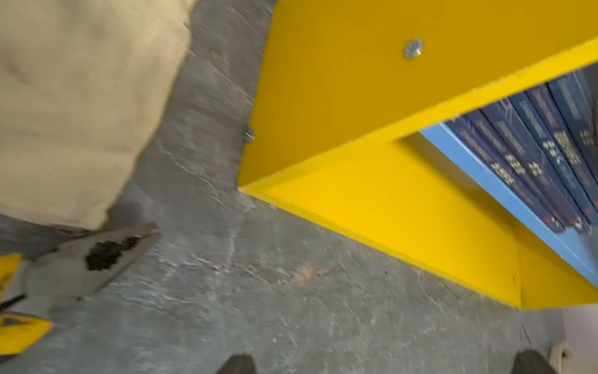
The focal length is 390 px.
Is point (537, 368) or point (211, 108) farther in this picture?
point (211, 108)

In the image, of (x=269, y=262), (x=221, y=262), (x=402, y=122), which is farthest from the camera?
(x=269, y=262)

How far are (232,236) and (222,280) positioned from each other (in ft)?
0.083

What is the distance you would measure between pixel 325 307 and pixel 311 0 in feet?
0.698

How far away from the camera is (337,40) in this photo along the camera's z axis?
0.236 metres

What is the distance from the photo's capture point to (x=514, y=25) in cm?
14.2

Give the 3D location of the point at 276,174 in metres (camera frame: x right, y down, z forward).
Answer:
(-0.011, -0.008, 0.239)

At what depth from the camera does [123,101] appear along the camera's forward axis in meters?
0.222

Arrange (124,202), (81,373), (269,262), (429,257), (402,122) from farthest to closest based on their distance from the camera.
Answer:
(429,257) > (269,262) > (124,202) > (81,373) > (402,122)

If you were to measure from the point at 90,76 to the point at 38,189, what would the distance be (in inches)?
2.26

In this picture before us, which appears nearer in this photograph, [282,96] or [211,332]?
[211,332]

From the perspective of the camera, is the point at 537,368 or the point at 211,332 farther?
the point at 211,332

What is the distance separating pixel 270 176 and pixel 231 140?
4.7 cm

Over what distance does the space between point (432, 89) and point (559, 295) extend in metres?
0.499

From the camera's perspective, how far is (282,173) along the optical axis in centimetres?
23.8

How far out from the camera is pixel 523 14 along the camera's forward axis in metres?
0.140

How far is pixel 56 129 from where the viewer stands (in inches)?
7.93

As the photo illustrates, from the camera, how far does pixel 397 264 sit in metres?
0.368

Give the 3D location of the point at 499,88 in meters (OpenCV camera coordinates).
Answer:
(0.081, -0.037, 0.143)

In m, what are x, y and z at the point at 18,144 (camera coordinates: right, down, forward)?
(-0.115, -0.018, 0.192)

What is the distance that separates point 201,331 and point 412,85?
167 millimetres

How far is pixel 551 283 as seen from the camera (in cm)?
51.8

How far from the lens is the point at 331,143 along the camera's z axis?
207 mm
